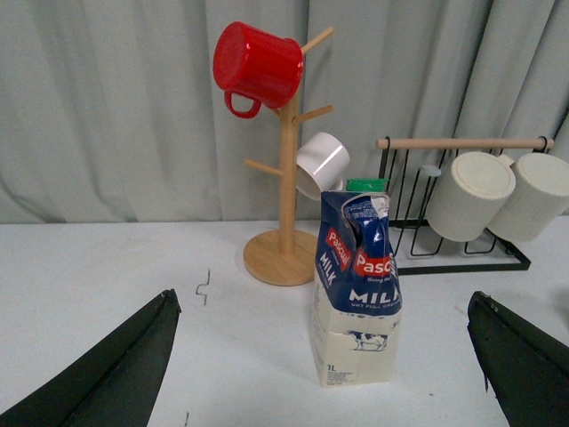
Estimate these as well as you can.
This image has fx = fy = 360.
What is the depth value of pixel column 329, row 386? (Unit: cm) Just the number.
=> 35.2
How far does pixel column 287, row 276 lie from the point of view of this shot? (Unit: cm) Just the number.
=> 48.1
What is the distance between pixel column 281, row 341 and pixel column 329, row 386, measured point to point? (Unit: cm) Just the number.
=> 7.5
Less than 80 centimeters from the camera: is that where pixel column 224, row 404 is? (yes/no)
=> Yes
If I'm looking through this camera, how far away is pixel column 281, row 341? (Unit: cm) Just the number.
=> 40.2
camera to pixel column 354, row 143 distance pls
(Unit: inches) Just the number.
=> 20.9
